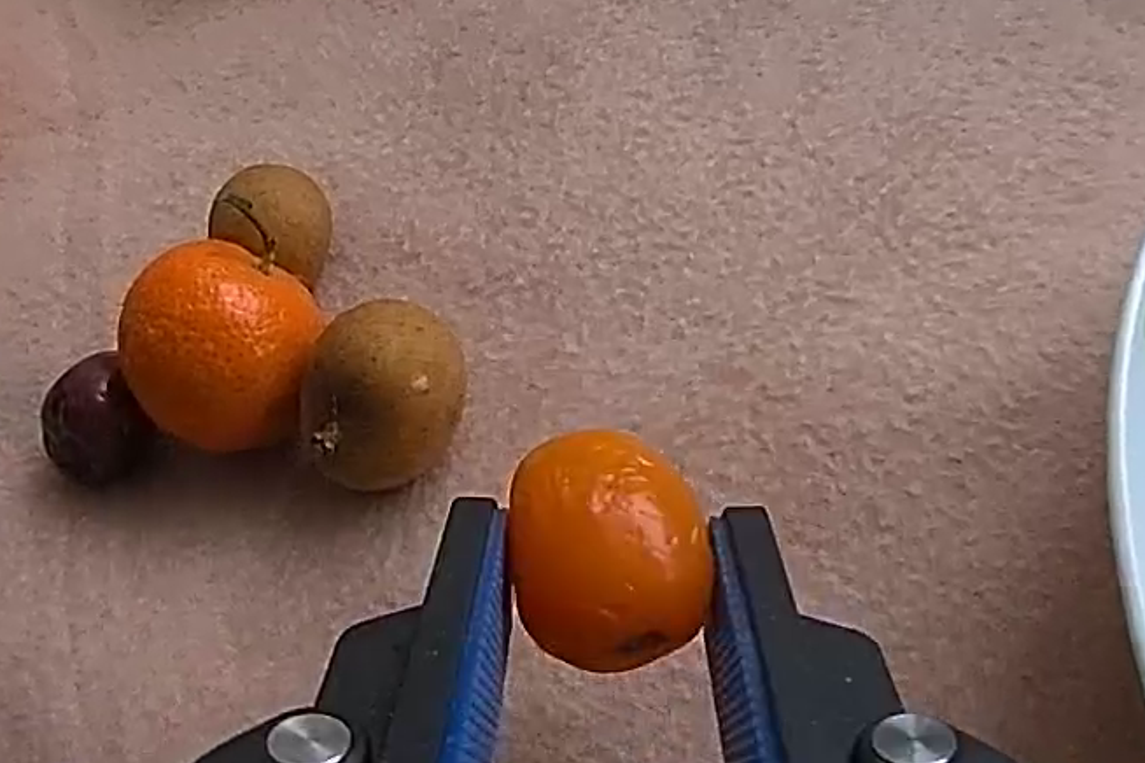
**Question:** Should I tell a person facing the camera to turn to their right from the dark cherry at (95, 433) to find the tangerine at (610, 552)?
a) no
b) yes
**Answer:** a

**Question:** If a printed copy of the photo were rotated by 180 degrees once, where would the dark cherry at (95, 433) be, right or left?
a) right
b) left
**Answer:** a

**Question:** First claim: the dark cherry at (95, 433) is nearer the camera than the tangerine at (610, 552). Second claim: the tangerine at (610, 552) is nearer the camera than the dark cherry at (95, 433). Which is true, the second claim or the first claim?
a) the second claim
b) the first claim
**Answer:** a

